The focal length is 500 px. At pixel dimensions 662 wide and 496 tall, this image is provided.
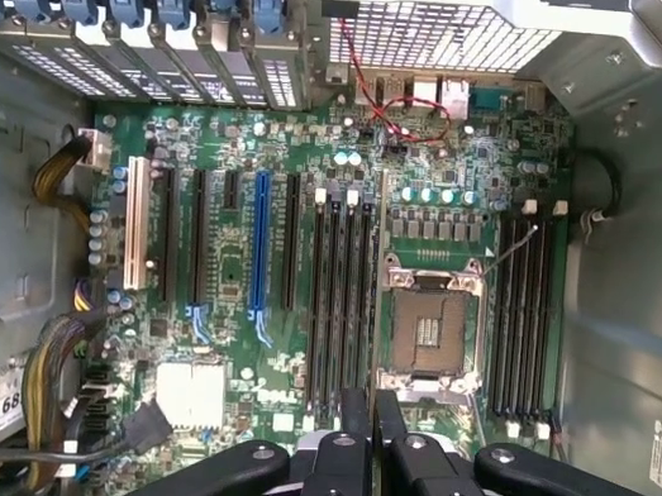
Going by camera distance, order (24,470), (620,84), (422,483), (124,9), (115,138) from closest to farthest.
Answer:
(422,483) → (124,9) → (620,84) → (24,470) → (115,138)

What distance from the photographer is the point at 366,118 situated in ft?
1.08

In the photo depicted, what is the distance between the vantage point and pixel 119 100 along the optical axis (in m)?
0.33

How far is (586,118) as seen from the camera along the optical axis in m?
0.32

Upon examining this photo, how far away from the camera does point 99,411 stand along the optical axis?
324 millimetres

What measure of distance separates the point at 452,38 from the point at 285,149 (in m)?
0.13

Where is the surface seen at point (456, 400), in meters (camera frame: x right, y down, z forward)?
(0.084, 0.102, 0.332)

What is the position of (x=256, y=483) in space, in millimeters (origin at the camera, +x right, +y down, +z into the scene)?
(-14, 45, 93)

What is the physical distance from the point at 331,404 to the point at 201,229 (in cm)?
14.4

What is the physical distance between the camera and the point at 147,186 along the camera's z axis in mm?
323

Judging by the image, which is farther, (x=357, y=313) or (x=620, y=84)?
(x=357, y=313)

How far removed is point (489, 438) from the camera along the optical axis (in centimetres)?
33.5

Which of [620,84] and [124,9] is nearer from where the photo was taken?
[124,9]

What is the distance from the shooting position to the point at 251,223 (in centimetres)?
33.1

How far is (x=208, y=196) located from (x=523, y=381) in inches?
9.64

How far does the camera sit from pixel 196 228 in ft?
1.06

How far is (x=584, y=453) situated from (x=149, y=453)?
0.28 meters

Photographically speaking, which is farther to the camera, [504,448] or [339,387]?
[339,387]

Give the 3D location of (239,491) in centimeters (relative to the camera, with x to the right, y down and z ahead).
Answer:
(-1.7, 4.5, 9.1)

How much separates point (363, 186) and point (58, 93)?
19.5 centimetres

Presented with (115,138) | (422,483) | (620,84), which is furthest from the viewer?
(115,138)

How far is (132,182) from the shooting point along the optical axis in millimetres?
314
